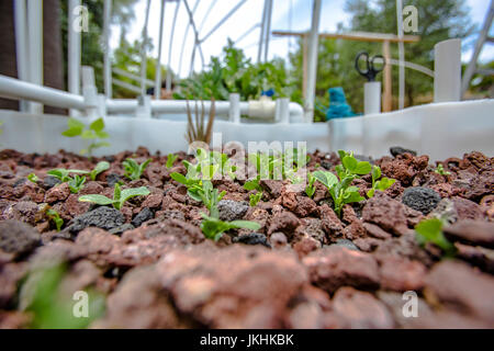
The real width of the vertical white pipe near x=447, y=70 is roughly 5.6 centimetres.
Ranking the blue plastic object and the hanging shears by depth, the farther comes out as the blue plastic object.
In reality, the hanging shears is 8.5 centimetres wide.
